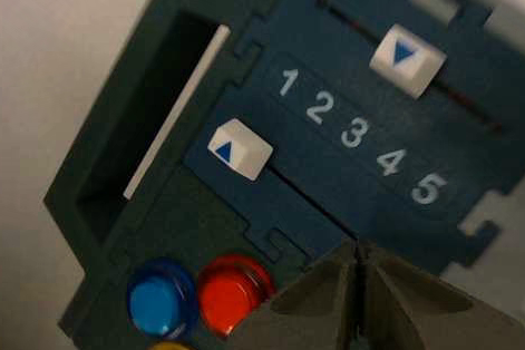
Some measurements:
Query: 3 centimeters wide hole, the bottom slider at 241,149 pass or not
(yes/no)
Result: Yes
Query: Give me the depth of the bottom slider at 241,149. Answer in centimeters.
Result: 15.4 centimeters
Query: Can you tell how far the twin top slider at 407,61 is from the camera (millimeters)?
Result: 134 millimeters
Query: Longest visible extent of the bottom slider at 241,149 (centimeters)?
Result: 2.0 centimeters
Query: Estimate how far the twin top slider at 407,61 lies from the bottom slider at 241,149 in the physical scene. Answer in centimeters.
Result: 5.9 centimeters
